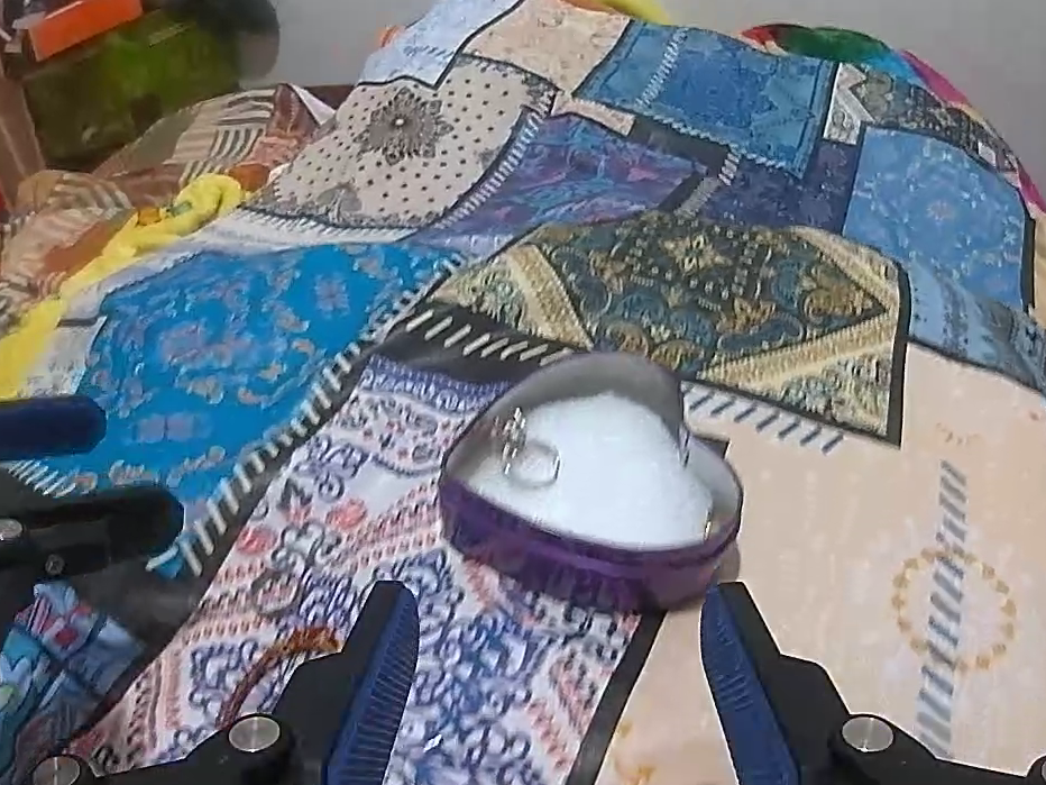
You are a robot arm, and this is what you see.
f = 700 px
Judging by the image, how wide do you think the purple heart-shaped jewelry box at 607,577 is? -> 3.8 inches
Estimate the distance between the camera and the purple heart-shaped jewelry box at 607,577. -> 8.5 inches
